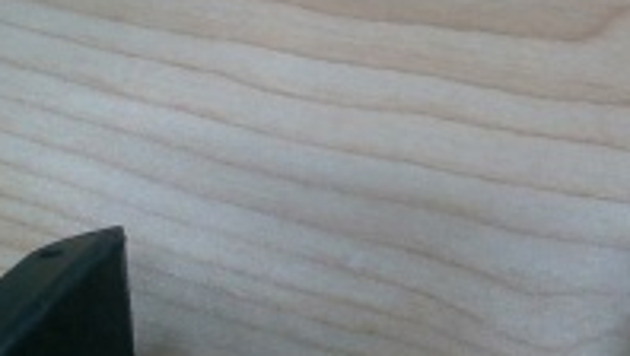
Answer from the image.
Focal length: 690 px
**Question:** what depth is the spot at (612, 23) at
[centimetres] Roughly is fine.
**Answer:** 13 cm.

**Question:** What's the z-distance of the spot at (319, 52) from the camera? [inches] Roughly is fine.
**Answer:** 5 in.

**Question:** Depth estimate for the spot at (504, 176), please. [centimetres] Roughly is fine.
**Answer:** 12 cm.

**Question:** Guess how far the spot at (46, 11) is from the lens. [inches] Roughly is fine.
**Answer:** 6 in.

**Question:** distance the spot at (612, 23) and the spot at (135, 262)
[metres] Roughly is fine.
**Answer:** 0.10 m.

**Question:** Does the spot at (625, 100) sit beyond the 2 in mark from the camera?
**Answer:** Yes.

